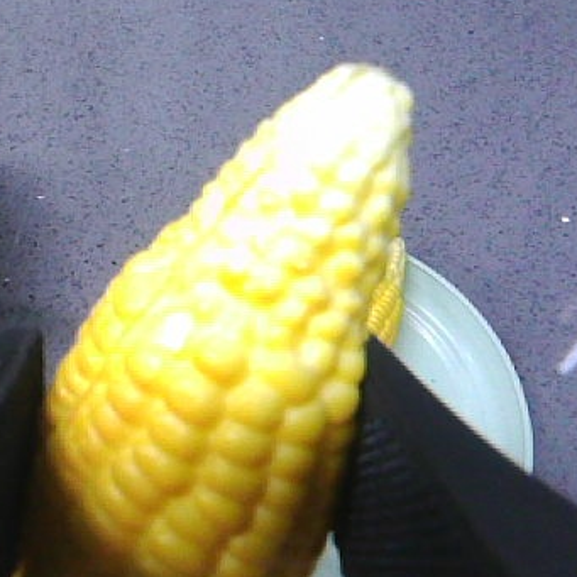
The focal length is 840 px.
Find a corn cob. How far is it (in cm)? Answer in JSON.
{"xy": [291, 192], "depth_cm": 10.2}
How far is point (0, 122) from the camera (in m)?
0.535
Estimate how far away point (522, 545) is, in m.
0.069
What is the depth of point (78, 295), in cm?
46.3
